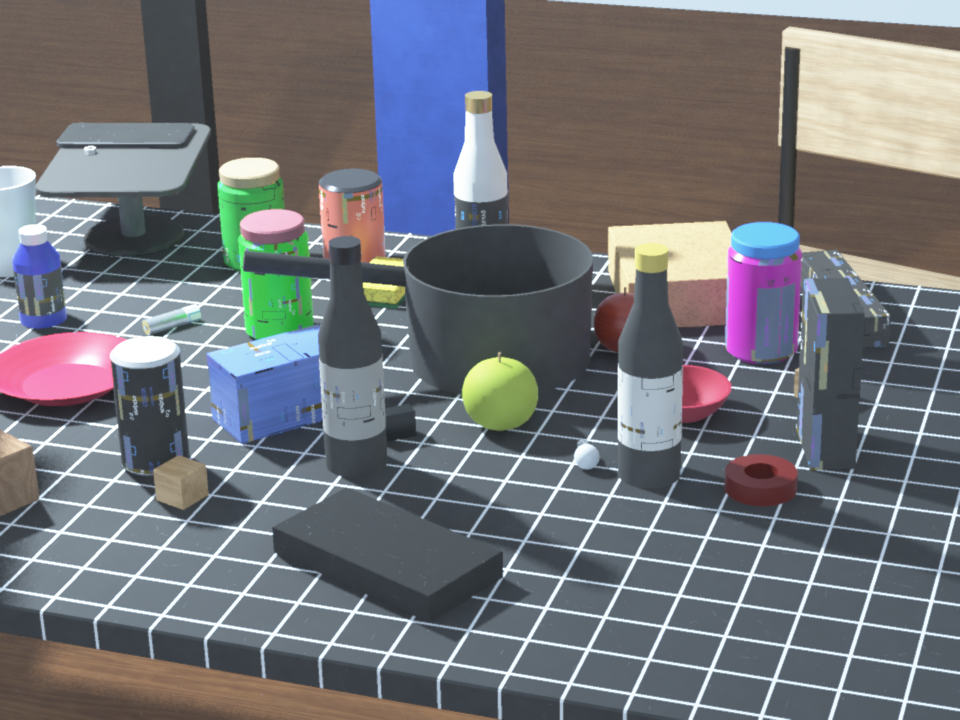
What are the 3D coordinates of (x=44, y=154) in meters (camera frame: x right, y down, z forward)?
(-1.174, -0.554, 5.616)

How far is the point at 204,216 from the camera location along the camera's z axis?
8.682 ft

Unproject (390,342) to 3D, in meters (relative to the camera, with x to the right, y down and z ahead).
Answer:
(-0.098, -0.019, 2.282)

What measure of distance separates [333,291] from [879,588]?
566 millimetres

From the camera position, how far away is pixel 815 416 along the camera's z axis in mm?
1966

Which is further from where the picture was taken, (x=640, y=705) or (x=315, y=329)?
(x=315, y=329)

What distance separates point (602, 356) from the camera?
2236mm

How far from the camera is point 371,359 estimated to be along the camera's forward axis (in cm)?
195.7

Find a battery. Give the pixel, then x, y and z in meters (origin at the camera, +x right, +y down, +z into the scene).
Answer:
(171,319), at (-0.343, -0.045, 2.319)

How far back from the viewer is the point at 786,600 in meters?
1.780

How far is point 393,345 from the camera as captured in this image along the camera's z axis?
7.463 ft

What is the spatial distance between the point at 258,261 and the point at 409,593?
509mm

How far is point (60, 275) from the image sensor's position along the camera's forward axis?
2.337 meters

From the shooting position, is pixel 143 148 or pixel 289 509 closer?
pixel 289 509

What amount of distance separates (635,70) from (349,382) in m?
4.347

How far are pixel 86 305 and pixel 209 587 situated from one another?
2.186ft

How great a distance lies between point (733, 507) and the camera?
1.929 m

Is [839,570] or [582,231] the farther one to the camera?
[582,231]
